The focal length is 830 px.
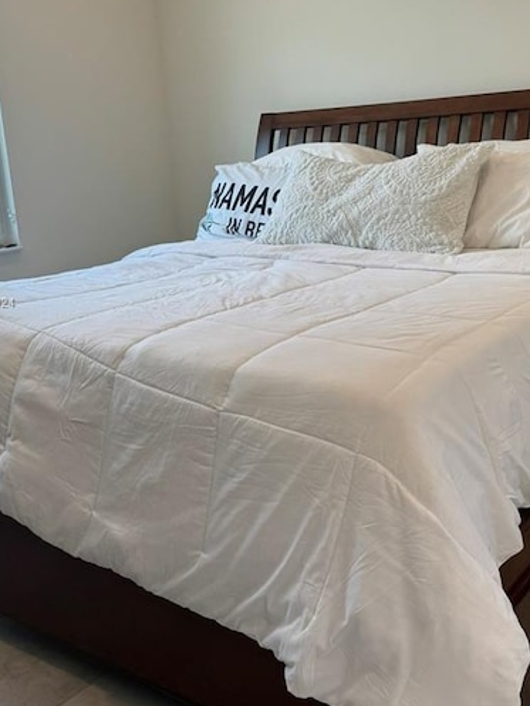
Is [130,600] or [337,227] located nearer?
[130,600]

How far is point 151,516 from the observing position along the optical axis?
1639mm

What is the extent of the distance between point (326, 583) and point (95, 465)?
23.9 inches

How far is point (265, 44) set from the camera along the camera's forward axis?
12.2 ft

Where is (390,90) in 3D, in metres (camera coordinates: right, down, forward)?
(0.52, -1.09, 3.35)

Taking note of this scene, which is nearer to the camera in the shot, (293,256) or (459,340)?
(459,340)

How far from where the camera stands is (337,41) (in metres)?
3.46

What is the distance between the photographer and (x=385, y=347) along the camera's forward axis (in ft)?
5.19

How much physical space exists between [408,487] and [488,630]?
9.6 inches

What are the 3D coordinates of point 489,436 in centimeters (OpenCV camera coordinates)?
(40, 15, 148)

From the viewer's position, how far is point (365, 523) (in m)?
1.33

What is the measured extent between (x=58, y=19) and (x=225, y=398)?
2778mm

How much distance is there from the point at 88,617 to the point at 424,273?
1256mm

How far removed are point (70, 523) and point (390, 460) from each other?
79 centimetres

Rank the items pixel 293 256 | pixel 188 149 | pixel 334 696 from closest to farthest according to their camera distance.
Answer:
pixel 334 696 < pixel 293 256 < pixel 188 149

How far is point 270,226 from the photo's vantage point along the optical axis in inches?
118

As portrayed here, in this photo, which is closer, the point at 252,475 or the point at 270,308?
the point at 252,475

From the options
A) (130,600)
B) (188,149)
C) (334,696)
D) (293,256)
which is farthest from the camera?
(188,149)

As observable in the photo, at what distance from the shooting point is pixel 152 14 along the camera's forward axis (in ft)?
13.3

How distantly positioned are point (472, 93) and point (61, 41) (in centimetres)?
186

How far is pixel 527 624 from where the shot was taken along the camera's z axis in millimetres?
1631

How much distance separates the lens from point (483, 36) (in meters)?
3.04

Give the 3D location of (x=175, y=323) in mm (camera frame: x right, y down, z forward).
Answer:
(-204, -70, 1886)
